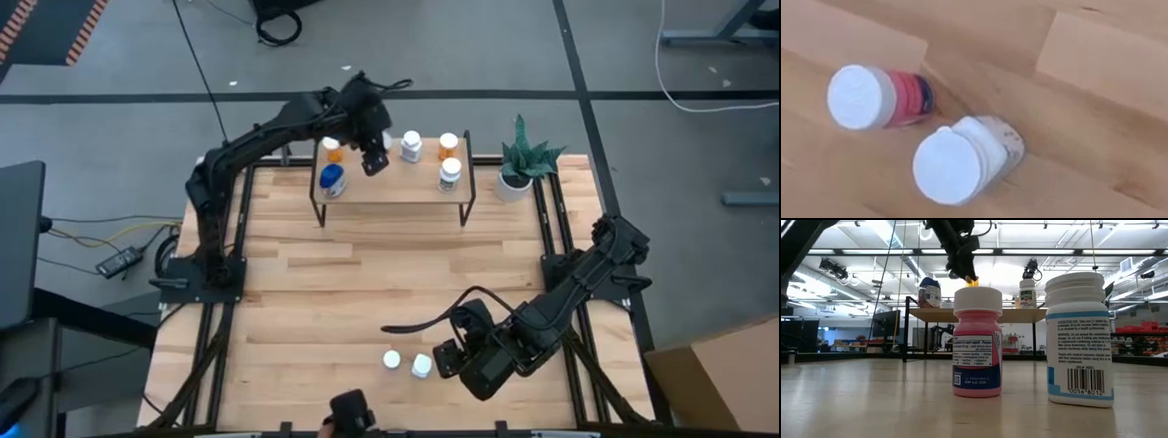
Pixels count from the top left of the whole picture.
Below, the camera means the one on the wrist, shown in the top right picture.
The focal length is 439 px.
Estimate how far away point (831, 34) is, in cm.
34.7
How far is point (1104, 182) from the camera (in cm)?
28.4
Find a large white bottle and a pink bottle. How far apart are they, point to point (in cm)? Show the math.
Large white bottle: pixel (963, 160), depth ≈ 22.9 cm
Pink bottle: pixel (874, 94), depth ≈ 25.1 cm
Gap across the image ≈ 6.3 cm
Depth gap = 25.1 - 22.9 = 2.2 cm
Distance = sqrt(gap across the image^2 + depth gap^2) = sqrt(6.3^2 + 2.2^2) = 6.7 cm
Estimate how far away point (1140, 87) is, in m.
0.268
